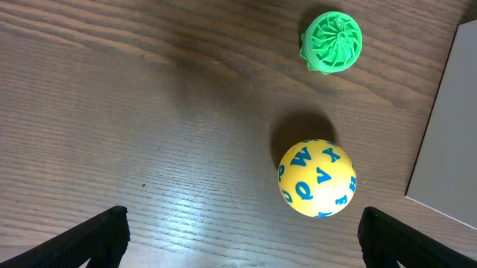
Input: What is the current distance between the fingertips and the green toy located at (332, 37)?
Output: about 179 millimeters
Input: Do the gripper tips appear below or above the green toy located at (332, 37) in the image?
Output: below
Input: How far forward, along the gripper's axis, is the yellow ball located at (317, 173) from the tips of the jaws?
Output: about 80 millimeters
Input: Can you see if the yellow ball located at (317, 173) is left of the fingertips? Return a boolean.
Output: false
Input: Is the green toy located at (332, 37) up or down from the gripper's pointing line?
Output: up
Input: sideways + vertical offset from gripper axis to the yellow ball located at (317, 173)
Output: 58 millimeters right, 34 millimeters down
